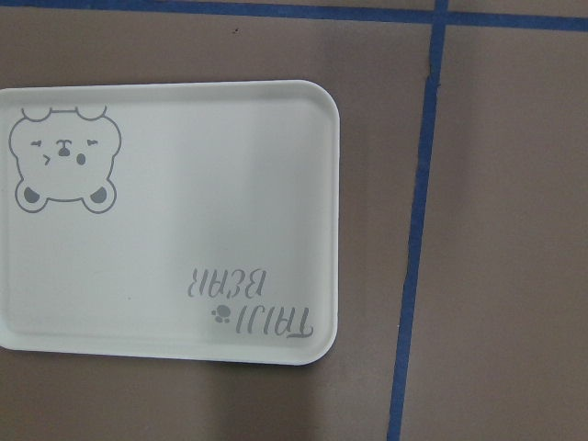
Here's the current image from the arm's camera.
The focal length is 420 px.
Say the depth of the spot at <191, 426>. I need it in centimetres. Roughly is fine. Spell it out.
thirty-six centimetres
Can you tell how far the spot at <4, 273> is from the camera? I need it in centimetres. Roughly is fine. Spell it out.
thirty-seven centimetres
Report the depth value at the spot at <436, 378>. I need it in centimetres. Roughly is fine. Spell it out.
thirty-three centimetres
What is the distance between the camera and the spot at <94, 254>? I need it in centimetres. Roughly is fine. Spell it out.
thirty-six centimetres
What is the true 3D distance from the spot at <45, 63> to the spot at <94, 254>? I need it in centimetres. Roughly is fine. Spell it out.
seventeen centimetres
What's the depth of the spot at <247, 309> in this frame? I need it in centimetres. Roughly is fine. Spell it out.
thirty-five centimetres
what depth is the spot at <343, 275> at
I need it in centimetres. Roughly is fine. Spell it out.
thirty-four centimetres
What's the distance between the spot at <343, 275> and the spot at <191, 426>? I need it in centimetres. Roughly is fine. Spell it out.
eighteen centimetres
